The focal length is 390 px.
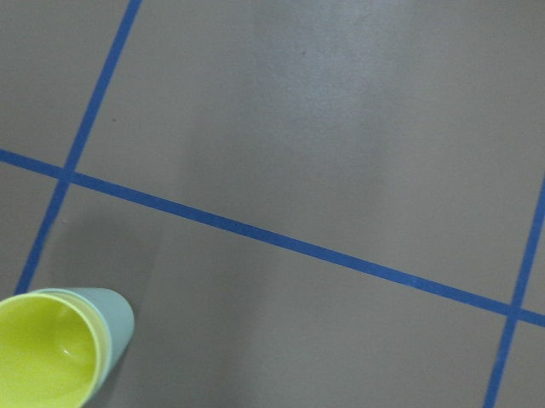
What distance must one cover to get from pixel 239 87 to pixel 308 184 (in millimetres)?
106

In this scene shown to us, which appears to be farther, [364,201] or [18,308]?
[364,201]

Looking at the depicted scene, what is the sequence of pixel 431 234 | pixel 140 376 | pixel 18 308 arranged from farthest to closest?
pixel 431 234 → pixel 140 376 → pixel 18 308

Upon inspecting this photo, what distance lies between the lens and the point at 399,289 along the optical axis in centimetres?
34.7

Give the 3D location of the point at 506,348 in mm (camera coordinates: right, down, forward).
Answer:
(209, 131, 351)

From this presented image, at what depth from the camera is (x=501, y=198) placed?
0.36 metres

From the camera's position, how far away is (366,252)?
347 mm

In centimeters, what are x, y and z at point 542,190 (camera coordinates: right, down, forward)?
(25.1, -1.1, 36.3)

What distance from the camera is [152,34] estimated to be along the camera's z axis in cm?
34.5

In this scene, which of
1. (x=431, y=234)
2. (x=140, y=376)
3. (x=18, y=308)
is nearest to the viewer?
(x=18, y=308)

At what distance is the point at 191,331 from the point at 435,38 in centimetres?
34.3

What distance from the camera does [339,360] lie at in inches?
13.37

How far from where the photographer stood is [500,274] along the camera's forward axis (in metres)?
0.35

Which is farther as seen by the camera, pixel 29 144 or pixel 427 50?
pixel 427 50

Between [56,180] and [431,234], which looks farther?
[431,234]

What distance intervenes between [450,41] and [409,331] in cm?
26.9

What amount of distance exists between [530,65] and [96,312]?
426 mm

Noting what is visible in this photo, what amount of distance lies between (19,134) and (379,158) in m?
0.31

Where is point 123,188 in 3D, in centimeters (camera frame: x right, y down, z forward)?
(-12.7, -1.2, 33.4)

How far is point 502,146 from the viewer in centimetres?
36.2

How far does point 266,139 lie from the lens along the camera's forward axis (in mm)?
347

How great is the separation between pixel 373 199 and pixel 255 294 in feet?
0.44

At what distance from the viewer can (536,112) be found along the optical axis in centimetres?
36.6
